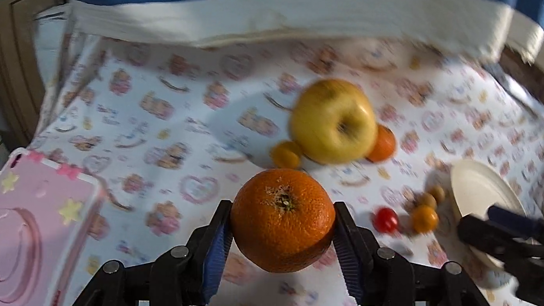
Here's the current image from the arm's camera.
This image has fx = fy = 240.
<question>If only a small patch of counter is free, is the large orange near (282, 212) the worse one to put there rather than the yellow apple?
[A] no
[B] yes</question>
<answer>A</answer>
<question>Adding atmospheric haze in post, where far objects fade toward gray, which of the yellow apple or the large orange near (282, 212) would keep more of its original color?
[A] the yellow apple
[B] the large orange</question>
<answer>B</answer>
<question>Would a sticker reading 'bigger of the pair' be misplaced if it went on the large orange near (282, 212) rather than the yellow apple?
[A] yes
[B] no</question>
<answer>A</answer>
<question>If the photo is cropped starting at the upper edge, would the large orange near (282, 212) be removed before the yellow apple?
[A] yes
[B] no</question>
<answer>B</answer>
